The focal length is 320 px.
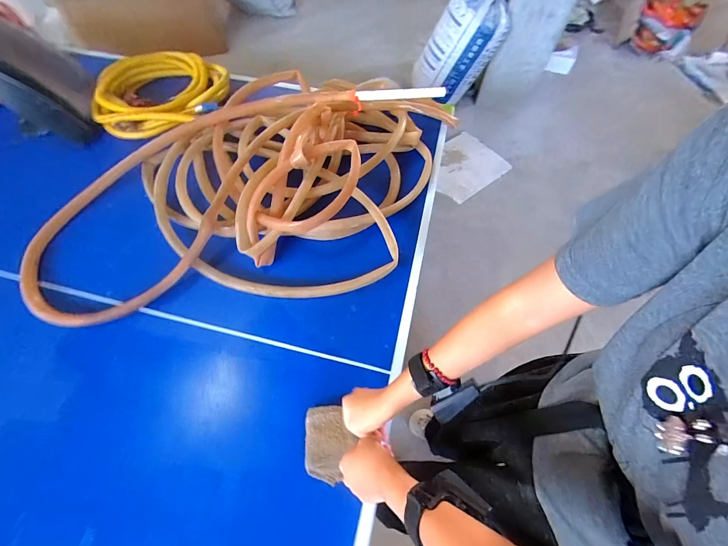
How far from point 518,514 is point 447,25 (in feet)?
6.521

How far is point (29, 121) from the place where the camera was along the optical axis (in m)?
0.770

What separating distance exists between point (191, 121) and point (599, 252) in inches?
34.48

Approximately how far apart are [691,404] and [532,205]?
1.792 meters

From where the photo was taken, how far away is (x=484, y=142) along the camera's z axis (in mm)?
1928

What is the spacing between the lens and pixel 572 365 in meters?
0.422

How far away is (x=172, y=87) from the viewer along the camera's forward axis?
1.019 meters

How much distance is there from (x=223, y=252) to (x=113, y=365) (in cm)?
27.5

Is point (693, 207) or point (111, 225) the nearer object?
point (693, 207)

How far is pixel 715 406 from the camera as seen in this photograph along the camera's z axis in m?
0.184

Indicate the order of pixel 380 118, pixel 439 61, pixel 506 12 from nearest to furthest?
pixel 380 118, pixel 506 12, pixel 439 61

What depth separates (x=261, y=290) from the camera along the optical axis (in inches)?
25.02

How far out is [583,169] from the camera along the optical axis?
1.885 meters

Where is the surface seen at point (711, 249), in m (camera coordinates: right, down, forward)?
(0.203, -0.014, 0.188)

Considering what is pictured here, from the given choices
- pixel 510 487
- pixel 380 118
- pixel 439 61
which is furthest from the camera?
pixel 439 61

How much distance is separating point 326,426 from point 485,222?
145.4 centimetres

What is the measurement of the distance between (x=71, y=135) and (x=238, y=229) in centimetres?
58.6

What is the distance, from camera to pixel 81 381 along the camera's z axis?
0.546 m

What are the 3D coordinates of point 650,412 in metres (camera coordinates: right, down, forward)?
(0.202, 0.099, 0.226)

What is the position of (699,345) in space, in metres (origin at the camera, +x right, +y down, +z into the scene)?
(0.200, 0.043, 0.192)

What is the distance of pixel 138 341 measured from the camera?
589mm

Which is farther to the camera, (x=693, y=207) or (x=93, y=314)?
(x=93, y=314)

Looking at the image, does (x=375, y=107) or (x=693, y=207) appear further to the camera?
(x=375, y=107)
